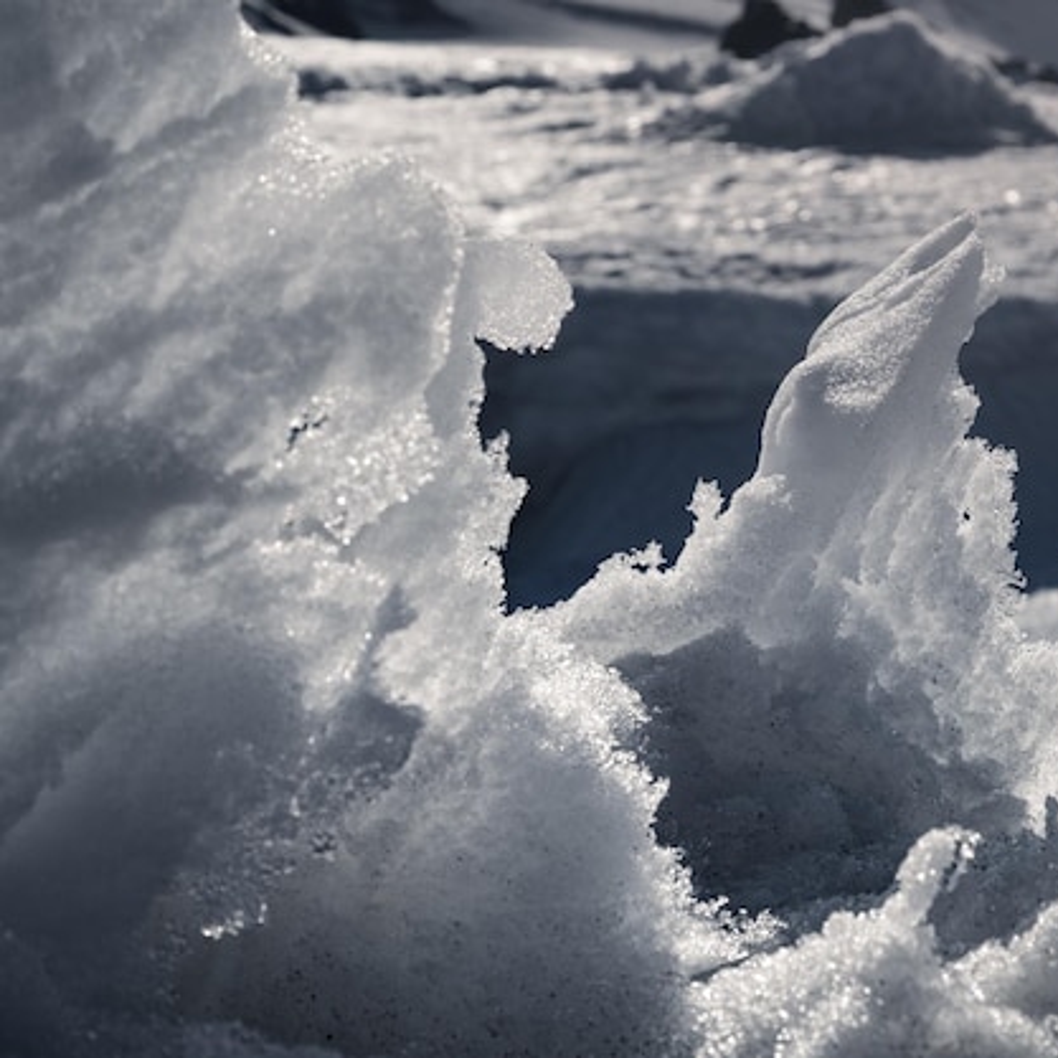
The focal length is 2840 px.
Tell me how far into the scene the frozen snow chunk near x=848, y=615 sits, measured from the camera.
about 81.9 centimetres
